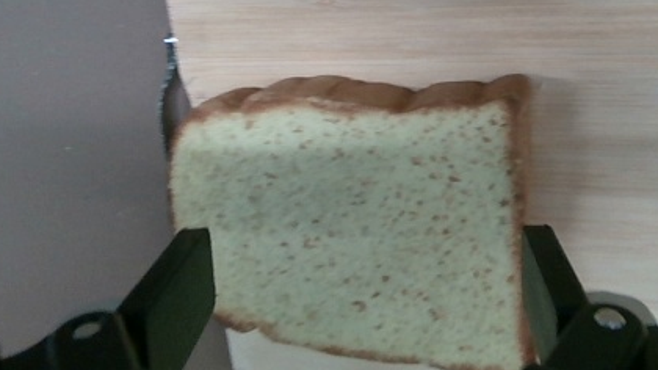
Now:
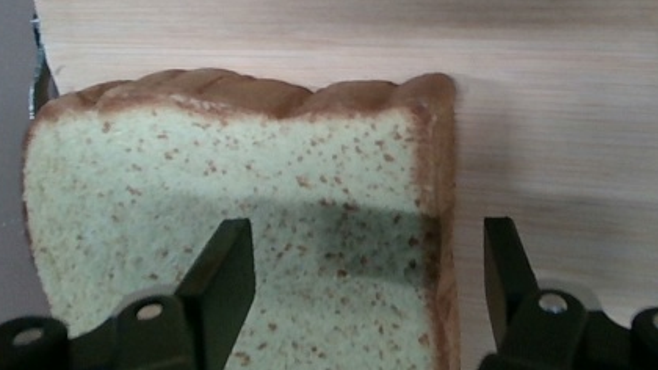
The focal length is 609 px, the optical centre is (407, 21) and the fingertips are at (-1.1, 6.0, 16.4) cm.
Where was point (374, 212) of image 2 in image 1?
[473, 182]
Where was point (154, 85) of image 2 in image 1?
[289, 90]
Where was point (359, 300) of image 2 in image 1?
[459, 251]
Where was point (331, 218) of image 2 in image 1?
[438, 188]
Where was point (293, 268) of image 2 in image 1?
[406, 230]
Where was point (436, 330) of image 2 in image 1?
[520, 271]
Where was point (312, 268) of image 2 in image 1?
[421, 229]
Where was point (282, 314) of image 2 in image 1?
[395, 267]
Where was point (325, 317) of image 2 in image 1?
[430, 267]
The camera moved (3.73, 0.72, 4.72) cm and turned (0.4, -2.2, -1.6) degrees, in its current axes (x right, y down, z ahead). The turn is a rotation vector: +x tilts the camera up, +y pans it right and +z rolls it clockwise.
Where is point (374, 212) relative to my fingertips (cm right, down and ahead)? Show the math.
Same point in image 1: (473, 182)
Lens distortion: small
Corrected for the turn = (473, 182) rotated by (-0.4, 2.2, 1.6) degrees = (492, 189)
Shift in x = 492 - 374 = 118 px
Pixels from centre = 492 - 407 = 85 px
Depth = (focal length × move right - pixels from centre × move ahead) / shift = (609 × 3.73 - 85 × 4.72) / 118 = (2271.57 - 401.2) / 118 = 1870.37 / 118 = 15.9 cm
Right of the camera = (x - centre x) × depth / focal length = (374 - 407) × 15.9 / 609 = -0.9 cm
Down from the camera = (y - centre y) × depth / focal length = (212 - 21) × 15.9 / 609 = 5.0 cm
Offset = (right, down, depth) - fingertips = (-0.9, 5.0, 15.9) - (-1.1, 6.0, 16.4) = (0.2, -1.0, -0.5) cm
Would the fingertips close on that exact spot? maybe
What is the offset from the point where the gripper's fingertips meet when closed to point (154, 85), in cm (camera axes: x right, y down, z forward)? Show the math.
Same point in image 1: (289, 90)
Lens distortion: small
Corrected for the turn = (289, 90) rotated by (-0.4, 2.2, 1.6) degrees = (311, 91)
Shift in x = 311 - 154 = 157 px
Pixels from centre = 311 - 407 = -96 px
Depth = (focal length × move right - pixels from centre × move ahead) / shift = (609 × 3.73 - (-96) × 4.72) / 157 = (2271.57 - (-453.12)) / 157 = 2724.69 / 157 = 17.4 cm
Right of the camera = (x - centre x) × depth / focal length = (154 - 407) × 17.4 / 609 = -7.2 cm
Down from the camera = (y - centre y) × depth / focal length = (85 - 21) × 17.4 / 609 = 1.8 cm
Offset = (right, down, depth) - fingertips = (-7.2, 1.8, 17.4) - (-1.1, 6.0, 16.4) = (-6.1, -4.2, 1.0) cm
Would the fingertips close on that exact spot? no
